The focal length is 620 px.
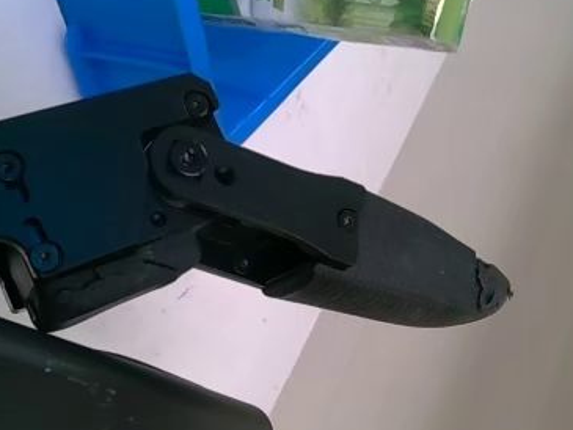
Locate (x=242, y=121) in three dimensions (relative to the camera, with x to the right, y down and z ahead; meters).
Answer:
(-0.018, -0.037, 0.249)

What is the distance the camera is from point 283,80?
0.878 feet

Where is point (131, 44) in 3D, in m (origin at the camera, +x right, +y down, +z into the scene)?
(-0.056, -0.061, 0.220)

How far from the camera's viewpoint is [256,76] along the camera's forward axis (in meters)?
0.268

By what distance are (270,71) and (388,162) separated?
317mm

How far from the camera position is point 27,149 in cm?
7.3

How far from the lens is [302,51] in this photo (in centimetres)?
28.2

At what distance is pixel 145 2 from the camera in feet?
0.666

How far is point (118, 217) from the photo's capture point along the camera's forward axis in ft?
0.257

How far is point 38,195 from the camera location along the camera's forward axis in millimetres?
73

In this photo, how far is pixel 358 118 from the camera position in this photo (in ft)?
1.621

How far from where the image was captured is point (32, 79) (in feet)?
0.758

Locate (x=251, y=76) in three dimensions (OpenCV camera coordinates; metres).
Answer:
(-0.015, -0.059, 0.268)
